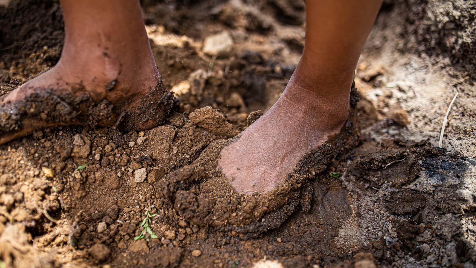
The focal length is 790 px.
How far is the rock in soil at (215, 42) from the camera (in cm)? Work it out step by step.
Edges: (202, 43), (233, 43)
Real size ≈ 5.2 cm
Size in pixels = 233 − 202 = 31 px
Depth = focal length × real size ÷ size in pixels = 790 × 5.2 ÷ 31 = 132.5 cm
